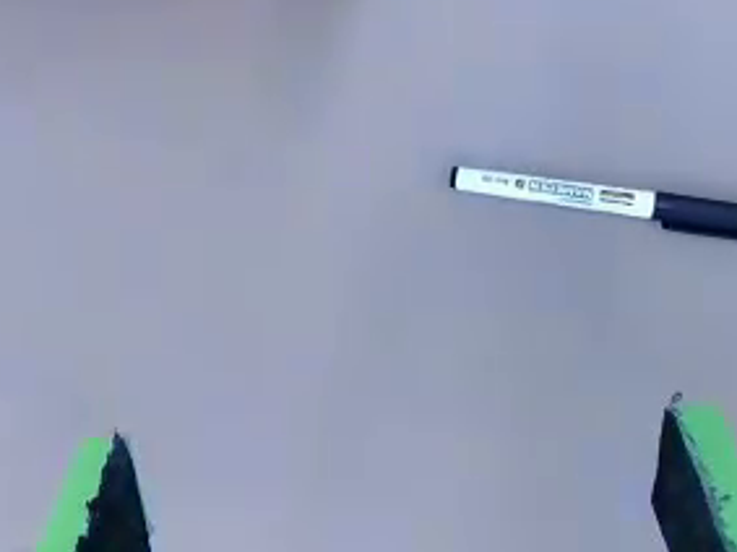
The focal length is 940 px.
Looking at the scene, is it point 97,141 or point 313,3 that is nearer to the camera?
point 313,3

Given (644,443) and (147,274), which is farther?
(147,274)

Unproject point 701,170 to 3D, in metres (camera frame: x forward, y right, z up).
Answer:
(0.384, 0.142, 0.043)

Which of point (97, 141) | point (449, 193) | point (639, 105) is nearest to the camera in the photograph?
point (639, 105)

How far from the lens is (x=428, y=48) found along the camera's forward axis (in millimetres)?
399

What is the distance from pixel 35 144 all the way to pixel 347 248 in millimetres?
170

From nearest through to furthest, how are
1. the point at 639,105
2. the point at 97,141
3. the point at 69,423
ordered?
the point at 639,105
the point at 97,141
the point at 69,423

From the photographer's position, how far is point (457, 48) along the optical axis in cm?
39.6

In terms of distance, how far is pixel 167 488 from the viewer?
1.570ft

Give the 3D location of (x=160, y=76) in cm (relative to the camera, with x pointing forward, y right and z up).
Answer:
(43.0, -9.9, 9.3)

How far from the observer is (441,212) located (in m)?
0.414

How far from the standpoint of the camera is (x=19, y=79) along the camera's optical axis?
0.448 m

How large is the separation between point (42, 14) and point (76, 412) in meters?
0.207

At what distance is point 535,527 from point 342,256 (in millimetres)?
158

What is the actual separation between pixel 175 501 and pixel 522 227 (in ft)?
0.753

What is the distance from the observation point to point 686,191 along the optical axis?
387mm

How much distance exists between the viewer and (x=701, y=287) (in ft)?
1.293

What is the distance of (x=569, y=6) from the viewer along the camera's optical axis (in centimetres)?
38.1

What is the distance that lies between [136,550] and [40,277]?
1.195ft

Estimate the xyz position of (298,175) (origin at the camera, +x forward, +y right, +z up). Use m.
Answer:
(0.425, -0.032, 0.045)

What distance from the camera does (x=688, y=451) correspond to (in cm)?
12.8

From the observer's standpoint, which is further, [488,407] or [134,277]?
[134,277]

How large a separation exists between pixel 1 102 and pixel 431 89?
22.2 centimetres
